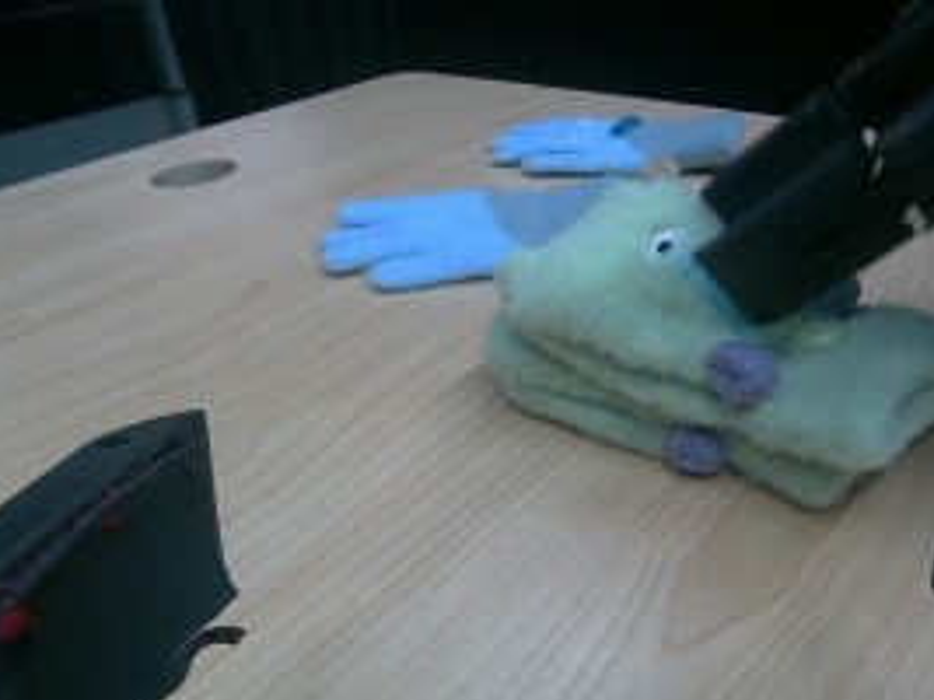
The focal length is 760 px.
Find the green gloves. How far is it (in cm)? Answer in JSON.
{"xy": [729, 376], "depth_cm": 17.6}
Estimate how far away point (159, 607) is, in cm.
7.8
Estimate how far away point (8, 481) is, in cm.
21.4
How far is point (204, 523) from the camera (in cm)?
8.7
